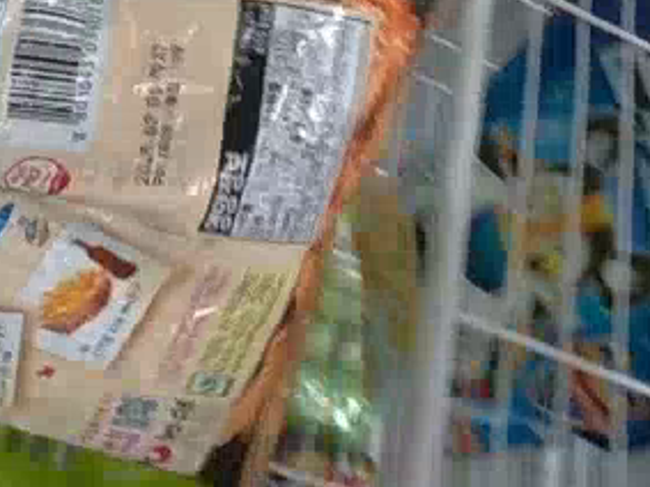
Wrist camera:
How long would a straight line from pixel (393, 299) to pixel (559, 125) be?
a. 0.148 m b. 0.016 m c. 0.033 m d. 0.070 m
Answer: a.
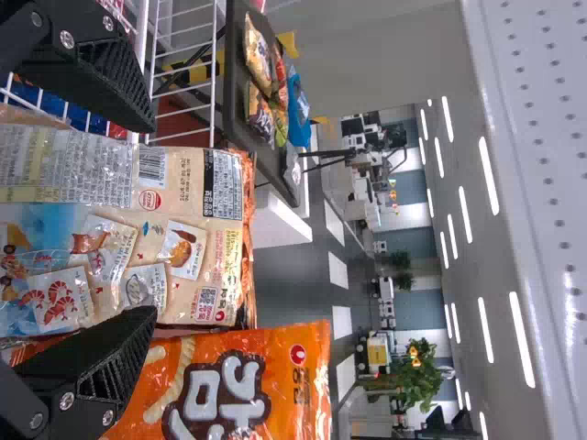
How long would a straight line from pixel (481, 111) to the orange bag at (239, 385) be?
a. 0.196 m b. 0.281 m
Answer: b.
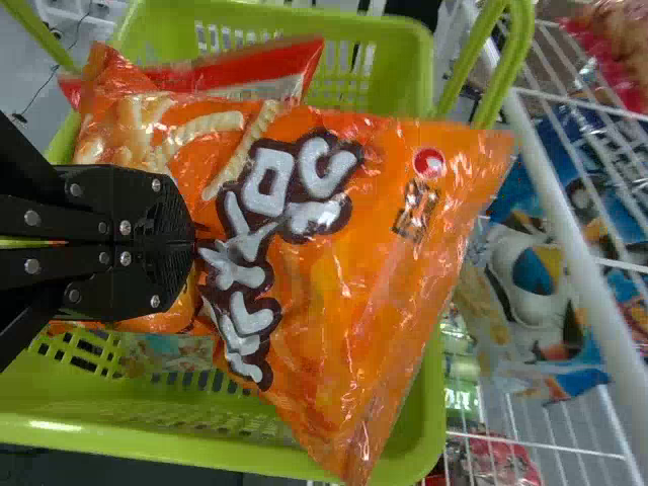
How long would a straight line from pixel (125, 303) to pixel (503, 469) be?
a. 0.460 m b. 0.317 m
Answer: a.
